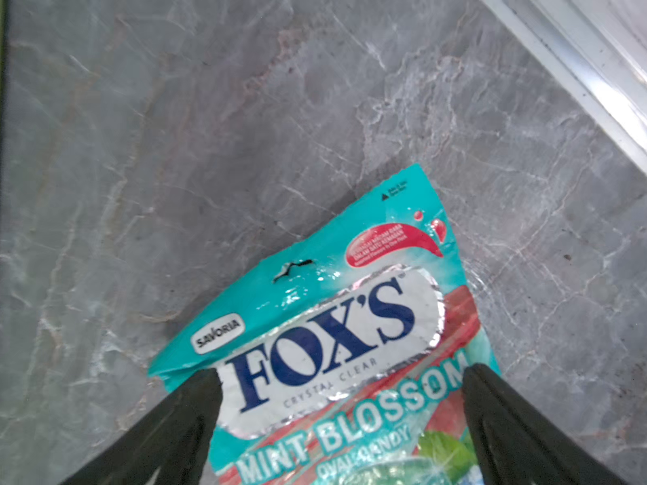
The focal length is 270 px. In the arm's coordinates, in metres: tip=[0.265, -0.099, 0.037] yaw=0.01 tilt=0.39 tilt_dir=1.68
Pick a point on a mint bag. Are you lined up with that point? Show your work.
Mint bag: at (337, 319)
Spot straight below the gripper: (342, 380)
Error right in the image: about -0.002 m
Error up in the image: about 0.020 m
Image right, in the arm's axes = (cos(yaw), sin(yaw)) = (cos(0.01), sin(0.01)) = (1.000, 0.010)
Image up, in the arm's axes = (-sin(yaw), cos(yaw)) = (-0.010, 1.000)
Move = error right * image right + error up * image up = -0.002 * (1.000, 0.010) + 0.020 * (-0.010, 1.000) = (-0.002, 0.020) m
Target = tip + move = (0.265, -0.099) + (-0.002, 0.020) = (0.263, -0.079) m
Length of the move = sqrt((-0.002)^2 + 0.020^2) = 0.02010 m
Lined up (within 0.02 m)? 0.02010 >= 0.02, so no
